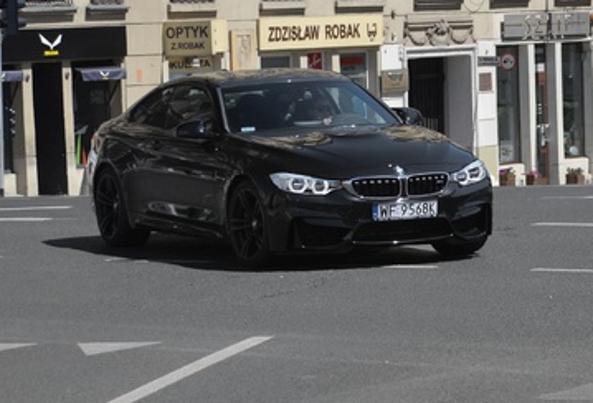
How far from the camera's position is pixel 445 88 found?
161 ft

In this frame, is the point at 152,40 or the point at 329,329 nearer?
the point at 329,329

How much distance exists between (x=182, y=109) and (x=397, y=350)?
624 centimetres

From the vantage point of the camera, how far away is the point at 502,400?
11022 mm

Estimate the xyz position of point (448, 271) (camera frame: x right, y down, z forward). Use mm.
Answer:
(1143, 528, 16539)

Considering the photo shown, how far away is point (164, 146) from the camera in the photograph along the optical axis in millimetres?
18469

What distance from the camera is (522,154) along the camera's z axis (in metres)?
50.1

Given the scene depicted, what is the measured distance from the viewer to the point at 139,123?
1927cm

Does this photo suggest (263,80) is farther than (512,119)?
No

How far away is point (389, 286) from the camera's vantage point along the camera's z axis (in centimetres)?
1573

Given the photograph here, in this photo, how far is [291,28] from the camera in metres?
44.5

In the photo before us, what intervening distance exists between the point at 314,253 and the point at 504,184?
3222 cm

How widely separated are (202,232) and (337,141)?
160 cm

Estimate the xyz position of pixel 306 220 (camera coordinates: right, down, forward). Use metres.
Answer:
(0.07, 0.14, 16.38)

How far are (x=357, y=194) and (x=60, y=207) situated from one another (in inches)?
403

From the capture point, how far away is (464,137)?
48526 millimetres

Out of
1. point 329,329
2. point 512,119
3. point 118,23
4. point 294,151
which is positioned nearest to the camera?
point 329,329

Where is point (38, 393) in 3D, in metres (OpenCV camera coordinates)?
(-1.38, 1.03, 11.79)

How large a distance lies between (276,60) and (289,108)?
27.1m

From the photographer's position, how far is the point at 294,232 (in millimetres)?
16444

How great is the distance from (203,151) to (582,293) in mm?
3947

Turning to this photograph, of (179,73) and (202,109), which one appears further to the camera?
(179,73)

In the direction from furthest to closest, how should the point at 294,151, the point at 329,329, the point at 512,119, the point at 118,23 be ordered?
the point at 512,119
the point at 118,23
the point at 294,151
the point at 329,329
